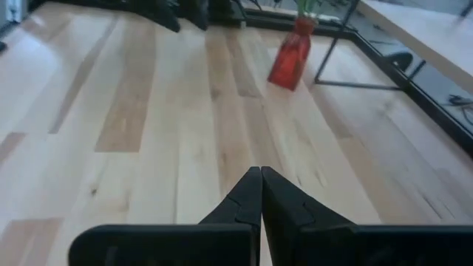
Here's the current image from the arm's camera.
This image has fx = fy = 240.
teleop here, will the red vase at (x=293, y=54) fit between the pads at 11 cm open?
Yep.
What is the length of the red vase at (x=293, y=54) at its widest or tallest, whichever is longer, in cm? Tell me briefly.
The actual length of the red vase at (x=293, y=54) is close to 11 cm.
